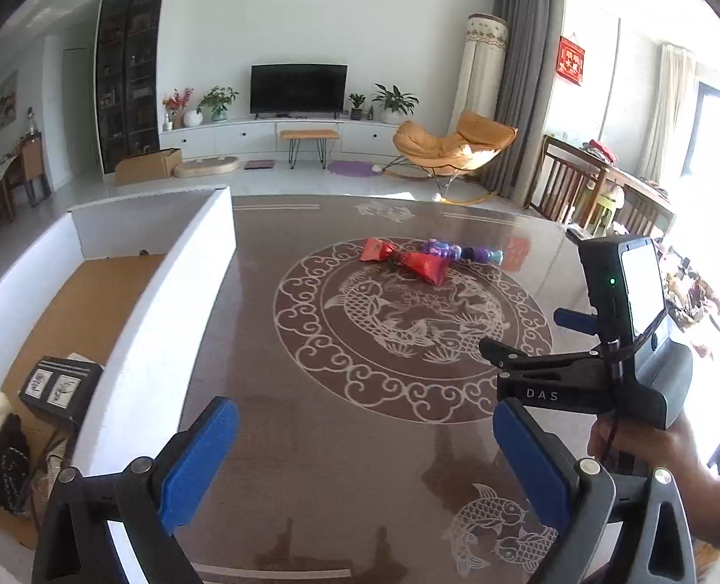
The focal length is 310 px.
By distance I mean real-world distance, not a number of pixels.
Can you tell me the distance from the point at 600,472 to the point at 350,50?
310.1 cm

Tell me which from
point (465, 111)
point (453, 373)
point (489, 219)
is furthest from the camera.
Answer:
point (465, 111)

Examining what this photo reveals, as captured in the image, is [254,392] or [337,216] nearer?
[254,392]

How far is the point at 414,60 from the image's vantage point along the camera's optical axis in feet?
7.365

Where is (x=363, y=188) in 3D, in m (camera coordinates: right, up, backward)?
(0.026, 0.746, -2.123)

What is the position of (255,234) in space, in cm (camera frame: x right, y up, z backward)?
(-16.9, 9.4, -47.4)

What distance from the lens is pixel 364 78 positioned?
7.697 ft

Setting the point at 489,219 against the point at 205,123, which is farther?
the point at 205,123

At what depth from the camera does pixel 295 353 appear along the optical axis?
0.295 m

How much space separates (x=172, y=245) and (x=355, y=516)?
0.422 m

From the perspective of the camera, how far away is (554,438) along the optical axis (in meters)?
0.071

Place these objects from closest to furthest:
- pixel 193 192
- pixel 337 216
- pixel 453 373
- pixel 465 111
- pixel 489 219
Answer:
pixel 453 373 → pixel 193 192 → pixel 337 216 → pixel 489 219 → pixel 465 111

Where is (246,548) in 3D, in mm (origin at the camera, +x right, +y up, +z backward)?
(-80, -175, -147)

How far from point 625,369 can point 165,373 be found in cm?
31.5

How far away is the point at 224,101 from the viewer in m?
2.298

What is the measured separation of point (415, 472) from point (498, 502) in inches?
3.02

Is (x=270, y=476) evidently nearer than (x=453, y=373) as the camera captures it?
Yes

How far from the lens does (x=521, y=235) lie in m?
0.601

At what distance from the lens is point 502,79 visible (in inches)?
81.49

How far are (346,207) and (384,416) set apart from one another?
1.436 feet

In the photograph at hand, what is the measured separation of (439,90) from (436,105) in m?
0.163

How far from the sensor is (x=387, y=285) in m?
0.398

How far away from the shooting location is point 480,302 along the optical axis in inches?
15.39
